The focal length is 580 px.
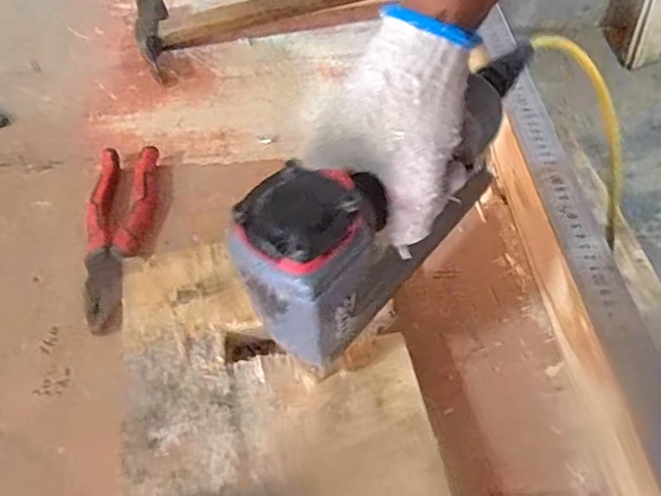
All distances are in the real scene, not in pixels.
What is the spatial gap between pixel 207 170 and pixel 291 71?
0.174 m

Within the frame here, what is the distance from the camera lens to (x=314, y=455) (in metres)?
0.363

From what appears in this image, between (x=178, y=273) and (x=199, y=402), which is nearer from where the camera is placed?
(x=199, y=402)

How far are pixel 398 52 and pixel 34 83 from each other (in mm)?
533

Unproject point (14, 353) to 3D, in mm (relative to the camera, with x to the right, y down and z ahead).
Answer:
(-245, 82, 447)

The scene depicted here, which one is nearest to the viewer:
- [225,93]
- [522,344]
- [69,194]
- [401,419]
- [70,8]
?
[401,419]

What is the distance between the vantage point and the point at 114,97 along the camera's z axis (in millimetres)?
637

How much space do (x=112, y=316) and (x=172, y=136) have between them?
0.732 ft

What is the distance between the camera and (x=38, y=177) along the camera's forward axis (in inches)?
22.22

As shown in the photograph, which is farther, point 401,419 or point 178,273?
point 178,273

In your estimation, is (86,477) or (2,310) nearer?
(86,477)

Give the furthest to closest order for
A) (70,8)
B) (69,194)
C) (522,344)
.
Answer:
1. (70,8)
2. (69,194)
3. (522,344)

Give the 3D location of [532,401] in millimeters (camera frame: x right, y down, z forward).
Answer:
(146, 111, 417)

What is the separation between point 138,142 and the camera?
59.6 centimetres

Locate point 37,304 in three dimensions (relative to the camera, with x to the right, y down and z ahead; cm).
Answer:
(-23.9, 4.6, 47.1)

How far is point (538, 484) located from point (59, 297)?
0.391m

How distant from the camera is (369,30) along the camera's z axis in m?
0.700

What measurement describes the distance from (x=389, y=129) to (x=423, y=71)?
0.110 feet

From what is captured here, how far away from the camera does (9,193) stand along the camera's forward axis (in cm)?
55.0

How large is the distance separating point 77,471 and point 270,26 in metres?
0.516

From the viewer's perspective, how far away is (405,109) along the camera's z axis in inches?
11.18

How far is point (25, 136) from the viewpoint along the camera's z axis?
0.600 m

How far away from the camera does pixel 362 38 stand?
0.696 metres
